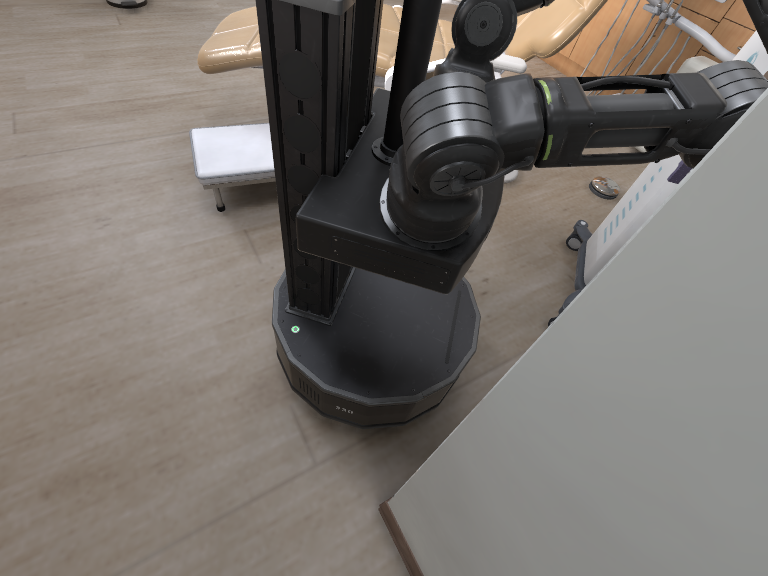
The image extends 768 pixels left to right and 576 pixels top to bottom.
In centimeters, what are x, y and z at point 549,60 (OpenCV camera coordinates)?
(128.1, -176.1, 293.5)

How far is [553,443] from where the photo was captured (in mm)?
302

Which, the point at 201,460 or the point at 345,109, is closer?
the point at 345,109

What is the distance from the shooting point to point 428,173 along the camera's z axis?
41.7 cm

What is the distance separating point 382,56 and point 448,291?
3.891 feet

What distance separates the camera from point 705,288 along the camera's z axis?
0.568 ft

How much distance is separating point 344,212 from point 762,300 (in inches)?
19.59

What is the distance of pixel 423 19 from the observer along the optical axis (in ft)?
1.68

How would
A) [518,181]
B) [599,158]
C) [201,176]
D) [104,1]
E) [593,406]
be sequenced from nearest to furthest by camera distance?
[593,406] < [599,158] < [201,176] < [518,181] < [104,1]

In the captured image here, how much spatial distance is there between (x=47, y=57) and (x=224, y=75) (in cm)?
91.9

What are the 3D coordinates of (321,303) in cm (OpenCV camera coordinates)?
(-15.8, 3.9, 95.9)

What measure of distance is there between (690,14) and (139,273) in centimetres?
302.9

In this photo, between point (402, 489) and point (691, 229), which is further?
point (402, 489)

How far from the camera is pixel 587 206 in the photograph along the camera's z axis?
1900 millimetres

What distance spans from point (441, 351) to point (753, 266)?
86.6 centimetres

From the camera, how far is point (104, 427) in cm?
101.5

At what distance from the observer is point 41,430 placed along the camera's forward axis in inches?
39.01

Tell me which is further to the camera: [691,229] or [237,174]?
[237,174]

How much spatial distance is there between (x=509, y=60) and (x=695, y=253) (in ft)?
4.78

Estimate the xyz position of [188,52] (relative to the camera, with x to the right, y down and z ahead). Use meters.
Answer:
(-1.191, -1.434, 2.310)

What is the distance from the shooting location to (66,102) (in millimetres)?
1849

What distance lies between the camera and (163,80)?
6.835 feet

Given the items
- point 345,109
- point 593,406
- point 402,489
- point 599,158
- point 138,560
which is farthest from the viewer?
point 138,560
